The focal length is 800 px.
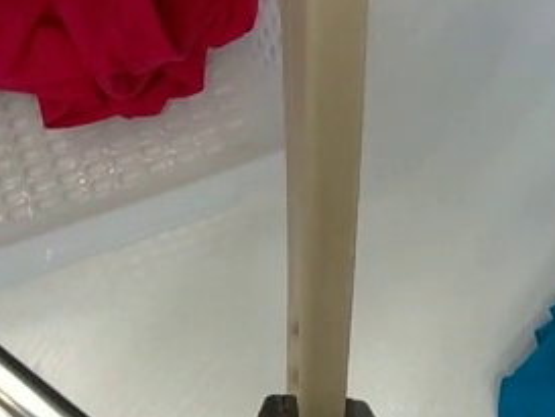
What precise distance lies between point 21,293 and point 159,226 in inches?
5.47

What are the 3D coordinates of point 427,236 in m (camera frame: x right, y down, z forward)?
(0.084, 0.016, 0.443)

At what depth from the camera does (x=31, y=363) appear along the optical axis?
434 mm

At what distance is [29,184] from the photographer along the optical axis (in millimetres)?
448

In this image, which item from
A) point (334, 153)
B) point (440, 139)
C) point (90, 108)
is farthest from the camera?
point (440, 139)

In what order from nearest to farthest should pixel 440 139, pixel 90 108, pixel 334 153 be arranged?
1. pixel 334 153
2. pixel 90 108
3. pixel 440 139

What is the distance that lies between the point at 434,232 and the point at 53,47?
0.713ft

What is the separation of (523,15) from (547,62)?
31 mm

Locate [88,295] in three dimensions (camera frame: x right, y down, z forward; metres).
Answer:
(-0.103, 0.048, 0.441)

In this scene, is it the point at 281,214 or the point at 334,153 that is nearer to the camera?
the point at 334,153

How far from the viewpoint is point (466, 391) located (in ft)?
1.398

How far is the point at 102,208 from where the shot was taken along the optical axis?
446mm

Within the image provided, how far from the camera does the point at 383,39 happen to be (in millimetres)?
465

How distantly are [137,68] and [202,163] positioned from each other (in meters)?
0.083

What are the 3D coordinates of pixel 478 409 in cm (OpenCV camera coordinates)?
(11.1, 11.1, 42.4)

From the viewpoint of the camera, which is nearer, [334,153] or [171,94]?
[334,153]

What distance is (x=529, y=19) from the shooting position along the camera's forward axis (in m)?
0.465

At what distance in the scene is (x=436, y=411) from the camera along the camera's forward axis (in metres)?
0.424

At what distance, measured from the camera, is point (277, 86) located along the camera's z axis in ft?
1.445

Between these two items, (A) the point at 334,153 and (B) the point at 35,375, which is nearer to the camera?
(A) the point at 334,153

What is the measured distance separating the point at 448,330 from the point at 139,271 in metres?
0.174

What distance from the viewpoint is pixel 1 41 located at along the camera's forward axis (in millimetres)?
400

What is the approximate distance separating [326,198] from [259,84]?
0.352m
